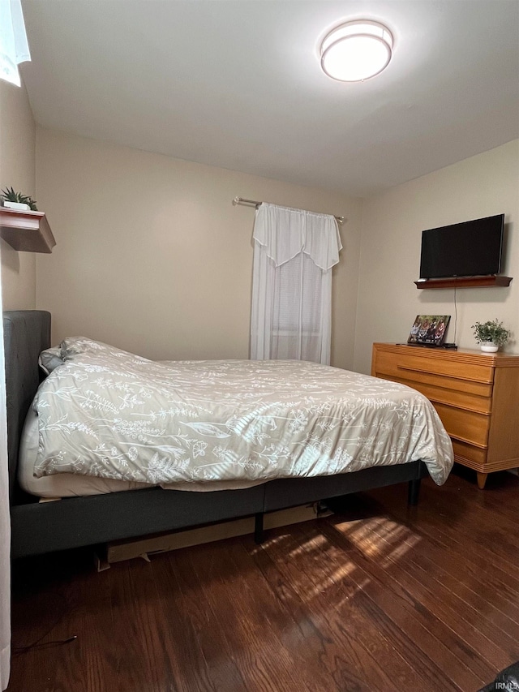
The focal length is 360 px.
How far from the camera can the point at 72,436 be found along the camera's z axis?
1.28m

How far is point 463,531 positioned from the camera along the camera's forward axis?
1.92 metres

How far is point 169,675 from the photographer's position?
1096mm

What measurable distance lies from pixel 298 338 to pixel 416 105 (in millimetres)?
2221

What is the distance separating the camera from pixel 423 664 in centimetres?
116

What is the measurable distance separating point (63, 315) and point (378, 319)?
124 inches

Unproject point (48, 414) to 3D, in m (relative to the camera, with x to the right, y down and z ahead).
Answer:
(-0.75, 0.24, 1.28)

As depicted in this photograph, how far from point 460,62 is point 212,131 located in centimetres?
167

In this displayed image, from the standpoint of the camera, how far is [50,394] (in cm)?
131

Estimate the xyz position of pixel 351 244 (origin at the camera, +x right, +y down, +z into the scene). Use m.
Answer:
(1.08, -1.19, 4.21)

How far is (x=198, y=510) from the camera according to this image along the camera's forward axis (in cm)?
153

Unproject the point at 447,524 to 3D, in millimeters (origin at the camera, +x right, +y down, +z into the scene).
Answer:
(1033, 982, 1981)

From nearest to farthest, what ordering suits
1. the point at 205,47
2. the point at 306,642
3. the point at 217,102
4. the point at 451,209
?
the point at 306,642 < the point at 205,47 < the point at 217,102 < the point at 451,209

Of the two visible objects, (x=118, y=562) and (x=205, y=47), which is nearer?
(x=118, y=562)

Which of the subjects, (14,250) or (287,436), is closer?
(287,436)

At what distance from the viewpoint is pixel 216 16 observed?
171 cm

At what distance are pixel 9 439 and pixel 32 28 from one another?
206cm

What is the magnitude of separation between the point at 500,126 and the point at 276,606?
3245 millimetres

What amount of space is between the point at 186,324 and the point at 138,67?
1980mm

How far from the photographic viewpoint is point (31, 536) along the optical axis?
127cm

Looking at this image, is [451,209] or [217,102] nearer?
[217,102]

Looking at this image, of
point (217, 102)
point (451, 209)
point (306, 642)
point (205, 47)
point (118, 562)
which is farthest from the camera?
point (451, 209)

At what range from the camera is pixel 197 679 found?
109 centimetres
